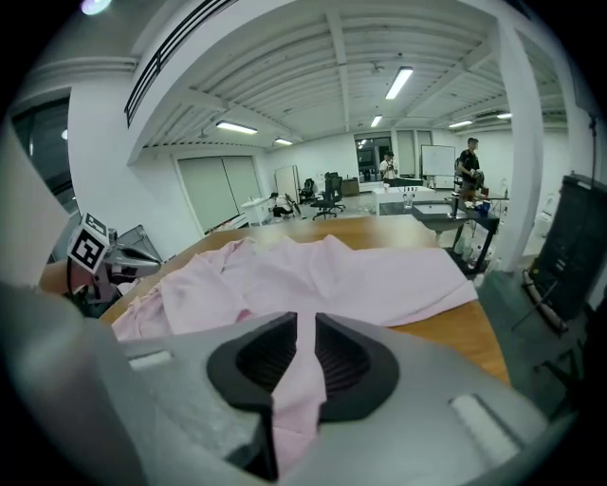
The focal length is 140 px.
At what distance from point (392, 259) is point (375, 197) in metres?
3.59

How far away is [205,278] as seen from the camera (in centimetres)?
31.1

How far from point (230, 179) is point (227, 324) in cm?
546.1

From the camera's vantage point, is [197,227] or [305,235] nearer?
[305,235]

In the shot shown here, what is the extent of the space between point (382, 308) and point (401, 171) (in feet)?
19.99

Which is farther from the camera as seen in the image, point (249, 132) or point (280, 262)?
point (249, 132)

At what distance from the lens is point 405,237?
31.3 cm

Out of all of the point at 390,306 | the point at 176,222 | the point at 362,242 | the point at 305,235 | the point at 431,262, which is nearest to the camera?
the point at 390,306

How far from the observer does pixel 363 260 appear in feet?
0.88

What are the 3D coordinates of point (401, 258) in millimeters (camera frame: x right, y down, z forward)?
(191, 31, 250)

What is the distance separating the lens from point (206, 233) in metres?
3.56

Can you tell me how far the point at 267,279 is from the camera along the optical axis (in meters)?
0.27

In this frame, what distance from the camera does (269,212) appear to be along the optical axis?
4768 millimetres

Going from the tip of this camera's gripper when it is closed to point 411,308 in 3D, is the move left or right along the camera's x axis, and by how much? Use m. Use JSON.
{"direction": "right", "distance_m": 0.153}

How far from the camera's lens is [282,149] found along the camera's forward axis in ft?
16.55

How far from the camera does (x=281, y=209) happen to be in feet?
14.08

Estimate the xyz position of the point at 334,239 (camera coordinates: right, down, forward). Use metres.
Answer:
(0.064, -0.007, 0.305)

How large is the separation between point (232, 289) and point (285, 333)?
209 mm

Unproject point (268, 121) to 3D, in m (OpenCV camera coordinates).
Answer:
(-0.900, -3.027, 2.887)

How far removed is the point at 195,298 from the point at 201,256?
0.765ft

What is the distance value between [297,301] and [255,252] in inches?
8.14

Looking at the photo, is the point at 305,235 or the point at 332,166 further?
the point at 332,166

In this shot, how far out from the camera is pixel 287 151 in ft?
16.53

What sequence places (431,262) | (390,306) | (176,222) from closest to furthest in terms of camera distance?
(390,306) < (431,262) < (176,222)

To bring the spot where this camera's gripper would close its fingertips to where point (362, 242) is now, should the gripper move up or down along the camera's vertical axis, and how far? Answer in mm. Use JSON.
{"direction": "up", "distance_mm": 54}

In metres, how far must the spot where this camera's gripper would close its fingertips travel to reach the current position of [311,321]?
0.08

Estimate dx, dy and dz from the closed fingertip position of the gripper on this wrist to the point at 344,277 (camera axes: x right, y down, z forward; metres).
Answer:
(0.074, 0.005, 0.125)
